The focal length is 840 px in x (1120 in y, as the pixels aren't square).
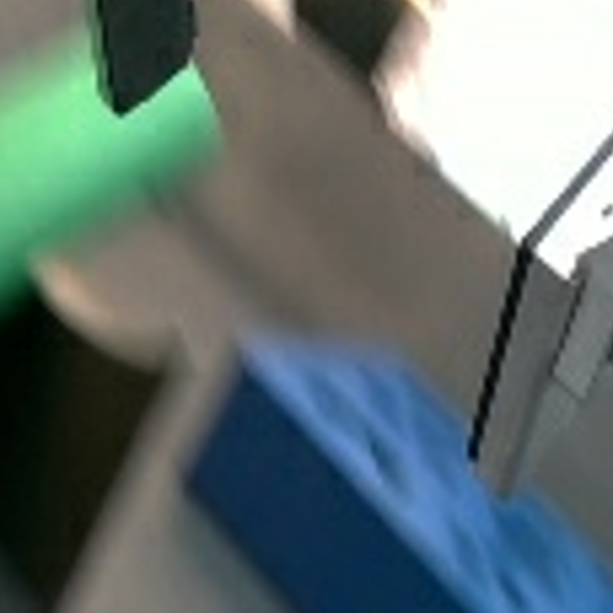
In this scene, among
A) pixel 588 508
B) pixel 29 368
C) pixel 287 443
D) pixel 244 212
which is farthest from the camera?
pixel 244 212

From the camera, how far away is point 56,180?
0.713 feet

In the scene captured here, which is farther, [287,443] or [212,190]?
[212,190]

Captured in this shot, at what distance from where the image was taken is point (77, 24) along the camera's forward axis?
24.30 inches

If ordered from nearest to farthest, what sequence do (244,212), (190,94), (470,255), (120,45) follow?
(120,45) → (190,94) → (470,255) → (244,212)

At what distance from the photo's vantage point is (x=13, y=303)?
0.753 ft

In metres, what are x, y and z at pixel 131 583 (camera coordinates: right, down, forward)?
(-0.058, 0.069, 0.272)

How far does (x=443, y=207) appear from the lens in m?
0.639

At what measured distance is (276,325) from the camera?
641 mm

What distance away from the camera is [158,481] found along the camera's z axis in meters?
0.337

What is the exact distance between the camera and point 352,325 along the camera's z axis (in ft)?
2.104

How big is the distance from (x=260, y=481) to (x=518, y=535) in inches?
6.17

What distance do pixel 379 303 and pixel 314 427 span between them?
0.315 metres

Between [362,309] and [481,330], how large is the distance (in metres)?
0.088

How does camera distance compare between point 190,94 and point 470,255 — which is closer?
point 190,94

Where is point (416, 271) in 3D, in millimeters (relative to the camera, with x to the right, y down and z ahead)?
(82, -19, 636)

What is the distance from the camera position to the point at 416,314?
63.1cm

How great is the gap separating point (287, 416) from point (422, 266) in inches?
12.69

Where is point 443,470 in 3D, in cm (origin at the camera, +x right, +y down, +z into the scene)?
(6.8, 6.1, 41.6)

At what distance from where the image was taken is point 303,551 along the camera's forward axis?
32.7 centimetres

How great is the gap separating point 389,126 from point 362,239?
6.9 cm

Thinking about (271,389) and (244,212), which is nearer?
(271,389)

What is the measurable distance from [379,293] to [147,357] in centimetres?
43.9
